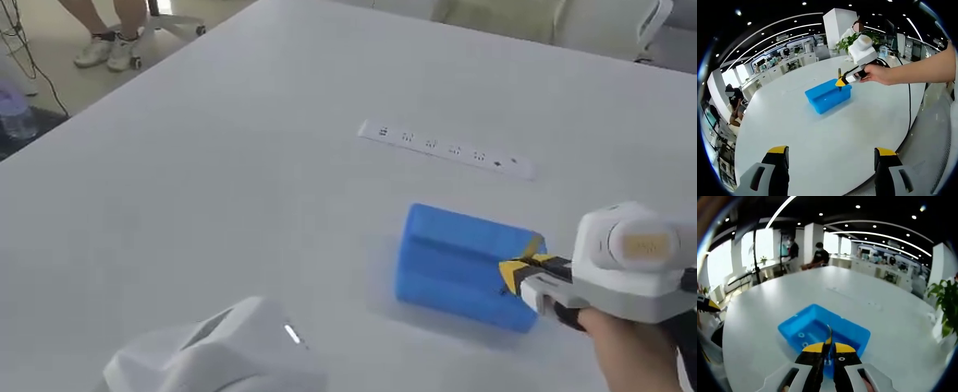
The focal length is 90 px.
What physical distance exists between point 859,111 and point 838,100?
0.094 metres

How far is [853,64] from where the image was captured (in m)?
0.716

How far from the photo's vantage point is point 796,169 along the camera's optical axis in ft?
0.583

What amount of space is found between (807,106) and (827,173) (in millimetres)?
281

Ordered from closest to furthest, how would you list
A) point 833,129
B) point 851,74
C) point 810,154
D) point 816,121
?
point 810,154 → point 851,74 → point 833,129 → point 816,121

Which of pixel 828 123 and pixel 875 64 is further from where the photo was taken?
pixel 828 123

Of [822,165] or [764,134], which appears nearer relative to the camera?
[822,165]

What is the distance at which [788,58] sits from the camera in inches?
120.35

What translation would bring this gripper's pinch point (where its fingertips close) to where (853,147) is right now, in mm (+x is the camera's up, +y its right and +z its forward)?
(-57, 54, 95)

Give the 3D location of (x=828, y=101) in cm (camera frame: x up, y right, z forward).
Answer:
(1.5, -1.3, 30.9)

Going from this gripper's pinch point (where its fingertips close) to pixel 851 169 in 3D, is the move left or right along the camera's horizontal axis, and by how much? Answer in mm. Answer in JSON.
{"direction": "right", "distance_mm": 45}

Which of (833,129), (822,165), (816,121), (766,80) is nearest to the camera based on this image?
(822,165)

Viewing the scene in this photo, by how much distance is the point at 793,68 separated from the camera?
12.606ft

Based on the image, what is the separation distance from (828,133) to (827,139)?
2.3 cm

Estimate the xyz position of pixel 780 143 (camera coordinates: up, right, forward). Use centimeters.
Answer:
(-13.4, -18.3, 24.6)

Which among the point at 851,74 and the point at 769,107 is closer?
the point at 851,74

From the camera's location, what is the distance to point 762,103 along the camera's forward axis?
486 millimetres

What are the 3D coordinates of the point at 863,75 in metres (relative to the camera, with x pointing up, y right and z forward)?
(0.088, 0.092, 0.233)

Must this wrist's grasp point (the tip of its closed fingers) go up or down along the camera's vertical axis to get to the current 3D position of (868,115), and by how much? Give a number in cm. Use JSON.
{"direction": "up", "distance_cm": 2.5}

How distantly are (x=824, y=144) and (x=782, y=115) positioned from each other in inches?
9.81

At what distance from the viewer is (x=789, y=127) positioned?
0.295 meters

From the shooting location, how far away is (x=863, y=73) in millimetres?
225

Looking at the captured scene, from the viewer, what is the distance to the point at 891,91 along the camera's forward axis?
1.189 ft

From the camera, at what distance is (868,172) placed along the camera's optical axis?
151 millimetres

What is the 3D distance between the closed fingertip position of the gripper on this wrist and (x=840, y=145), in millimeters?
121

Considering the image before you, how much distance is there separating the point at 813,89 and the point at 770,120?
26.4 centimetres

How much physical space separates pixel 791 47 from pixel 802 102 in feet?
17.554
